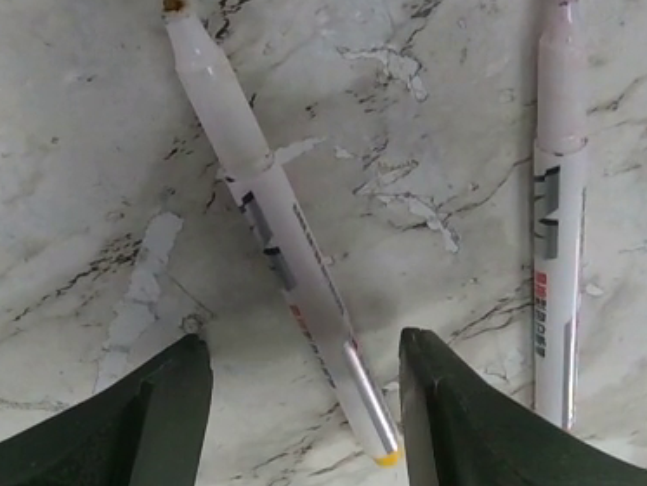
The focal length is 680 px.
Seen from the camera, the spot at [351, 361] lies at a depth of 15.1 cm.
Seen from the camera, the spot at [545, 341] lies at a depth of 16.2 cm.
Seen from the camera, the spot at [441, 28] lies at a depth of 11.6 cm.
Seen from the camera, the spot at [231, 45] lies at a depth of 11.0 cm.
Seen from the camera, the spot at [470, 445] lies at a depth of 8.4 cm.
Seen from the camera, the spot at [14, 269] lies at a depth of 12.8 cm.
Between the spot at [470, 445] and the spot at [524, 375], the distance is 10.6 cm.
